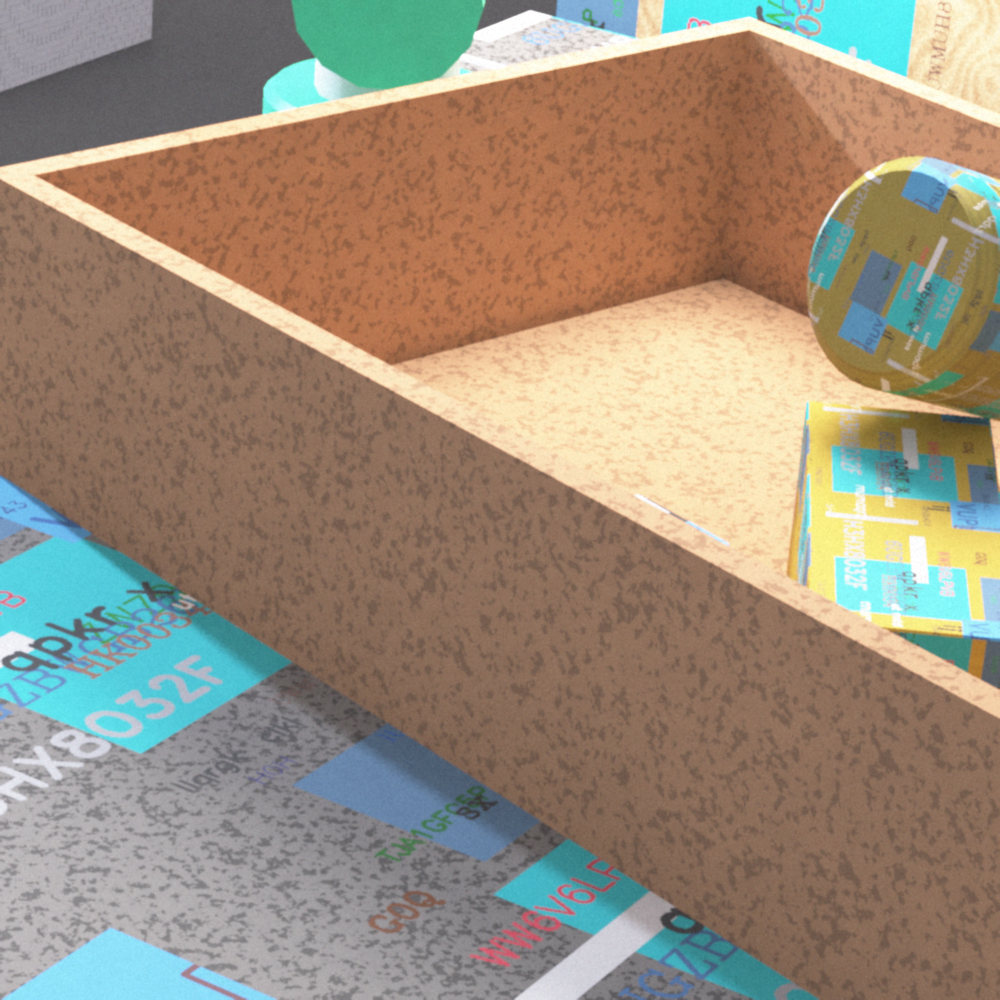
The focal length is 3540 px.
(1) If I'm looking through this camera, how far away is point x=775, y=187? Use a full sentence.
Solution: In this image, the depth of point x=775, y=187 is roughly 5.1 feet.
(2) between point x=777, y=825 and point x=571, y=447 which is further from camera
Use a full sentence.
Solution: For point x=777, y=825 versus point x=571, y=447, the deeper object is point x=571, y=447.
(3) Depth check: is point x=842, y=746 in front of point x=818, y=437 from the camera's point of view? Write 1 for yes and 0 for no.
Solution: 1
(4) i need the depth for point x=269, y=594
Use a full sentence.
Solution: The z-distance from the camera to point x=269, y=594 is 4.1 feet.
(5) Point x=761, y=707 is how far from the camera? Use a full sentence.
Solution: Looking through the camera, point x=761, y=707 is about 3.5 feet away.
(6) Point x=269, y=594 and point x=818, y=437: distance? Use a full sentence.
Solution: In the real scene, point x=269, y=594 and point x=818, y=437 are separated by 0.7 feet, point to point.
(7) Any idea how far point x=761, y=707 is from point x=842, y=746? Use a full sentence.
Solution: The straight-line distance between point x=761, y=707 and point x=842, y=746 is 0.1 feet.
